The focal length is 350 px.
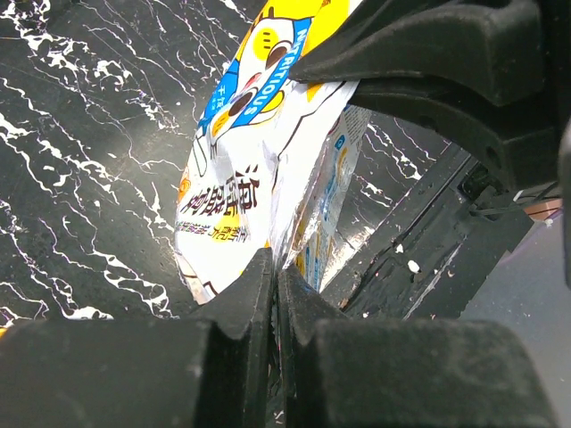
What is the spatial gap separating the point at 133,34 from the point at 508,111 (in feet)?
1.561

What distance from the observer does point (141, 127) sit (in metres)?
0.422

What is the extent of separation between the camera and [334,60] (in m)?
0.145

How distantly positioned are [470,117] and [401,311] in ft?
1.224

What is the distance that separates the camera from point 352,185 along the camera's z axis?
454 millimetres

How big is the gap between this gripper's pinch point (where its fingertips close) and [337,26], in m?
0.126

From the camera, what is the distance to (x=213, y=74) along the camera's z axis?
0.452 m

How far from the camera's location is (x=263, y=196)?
0.158m

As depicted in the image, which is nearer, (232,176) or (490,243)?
(232,176)

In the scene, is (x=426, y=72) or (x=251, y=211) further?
(x=251, y=211)

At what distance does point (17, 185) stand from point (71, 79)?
14.1 cm

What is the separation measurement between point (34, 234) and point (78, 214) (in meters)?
0.050

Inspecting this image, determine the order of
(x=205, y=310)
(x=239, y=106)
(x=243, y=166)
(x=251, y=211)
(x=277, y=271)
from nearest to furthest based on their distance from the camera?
(x=205, y=310), (x=277, y=271), (x=251, y=211), (x=243, y=166), (x=239, y=106)

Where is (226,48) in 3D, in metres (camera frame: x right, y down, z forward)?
(-0.070, -0.224, 0.462)

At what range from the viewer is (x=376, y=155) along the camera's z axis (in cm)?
46.9

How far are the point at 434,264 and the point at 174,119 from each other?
379mm

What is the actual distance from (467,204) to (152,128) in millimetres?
429

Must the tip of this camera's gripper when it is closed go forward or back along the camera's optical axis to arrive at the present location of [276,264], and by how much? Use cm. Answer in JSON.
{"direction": "back", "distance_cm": 2.2}

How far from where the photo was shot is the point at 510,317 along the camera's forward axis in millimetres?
456

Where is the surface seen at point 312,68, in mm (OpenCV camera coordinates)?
(15, -67, 157)

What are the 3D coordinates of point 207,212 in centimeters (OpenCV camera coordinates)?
(-3.9, -0.2, 19.2)

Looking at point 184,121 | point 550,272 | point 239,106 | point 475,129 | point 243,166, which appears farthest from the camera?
point 550,272

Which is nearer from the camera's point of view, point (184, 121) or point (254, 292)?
point (254, 292)

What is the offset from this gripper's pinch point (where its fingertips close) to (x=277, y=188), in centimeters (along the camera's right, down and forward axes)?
(0.1, -3.0, 0.2)

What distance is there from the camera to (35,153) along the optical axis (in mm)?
395

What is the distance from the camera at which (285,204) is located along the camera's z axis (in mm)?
142

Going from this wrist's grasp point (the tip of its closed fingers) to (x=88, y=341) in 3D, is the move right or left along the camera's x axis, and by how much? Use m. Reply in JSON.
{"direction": "left", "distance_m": 0.016}
